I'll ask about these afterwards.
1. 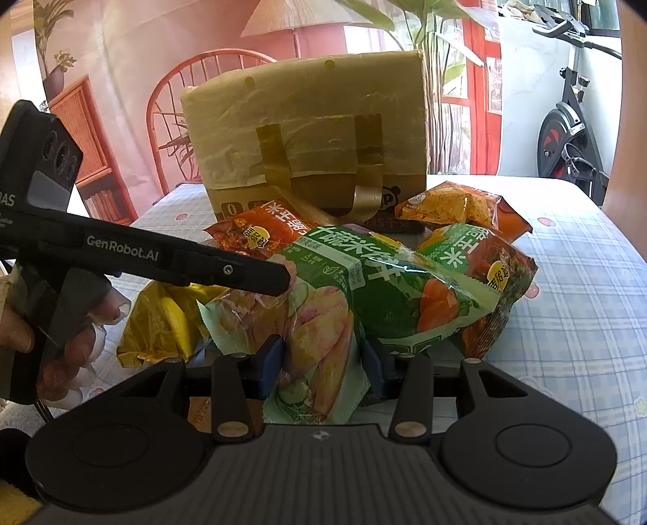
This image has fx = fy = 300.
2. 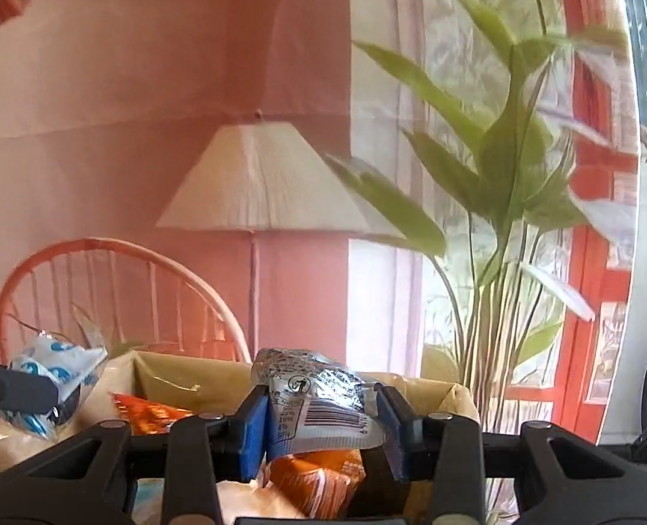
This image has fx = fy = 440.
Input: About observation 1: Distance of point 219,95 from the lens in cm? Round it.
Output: 29 centimetres
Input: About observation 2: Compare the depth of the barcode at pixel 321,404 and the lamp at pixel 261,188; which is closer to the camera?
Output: the barcode
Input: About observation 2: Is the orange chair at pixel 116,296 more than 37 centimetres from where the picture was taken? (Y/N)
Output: Y
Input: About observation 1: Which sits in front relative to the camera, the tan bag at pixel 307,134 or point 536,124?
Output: the tan bag at pixel 307,134
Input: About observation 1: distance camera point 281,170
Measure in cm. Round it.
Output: 33 centimetres
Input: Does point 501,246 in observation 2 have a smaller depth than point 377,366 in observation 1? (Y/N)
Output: N
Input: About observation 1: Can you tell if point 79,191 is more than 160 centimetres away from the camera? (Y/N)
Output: N
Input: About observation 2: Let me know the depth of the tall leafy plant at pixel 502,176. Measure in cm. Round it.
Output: 48 centimetres
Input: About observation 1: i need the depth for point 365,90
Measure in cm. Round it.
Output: 26 centimetres
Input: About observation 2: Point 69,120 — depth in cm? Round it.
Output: 47 centimetres
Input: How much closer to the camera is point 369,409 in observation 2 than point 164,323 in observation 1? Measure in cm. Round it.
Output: 9 centimetres
